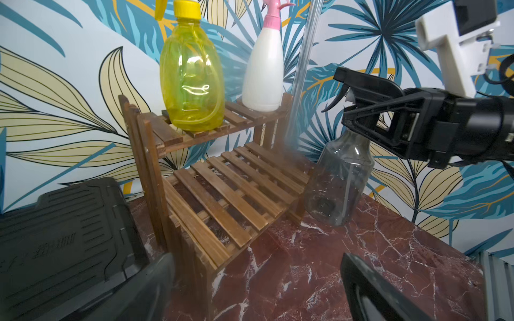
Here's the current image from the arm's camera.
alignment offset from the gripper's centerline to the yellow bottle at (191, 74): 8 centimetres to the left / 8 centimetres up
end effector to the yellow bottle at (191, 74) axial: 17 centimetres
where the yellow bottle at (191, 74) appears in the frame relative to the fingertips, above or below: above
